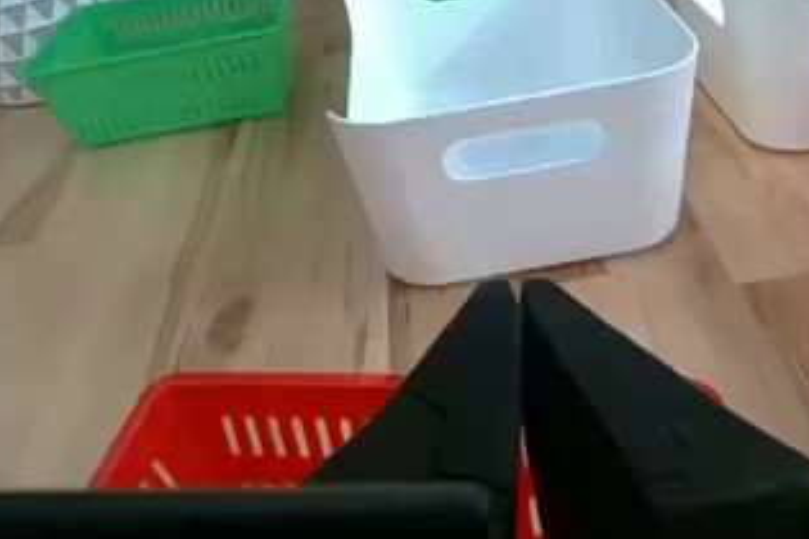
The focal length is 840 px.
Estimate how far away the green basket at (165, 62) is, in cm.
47.6
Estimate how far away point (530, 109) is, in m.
0.288
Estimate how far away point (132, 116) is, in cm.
47.1
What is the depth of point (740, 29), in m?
0.360
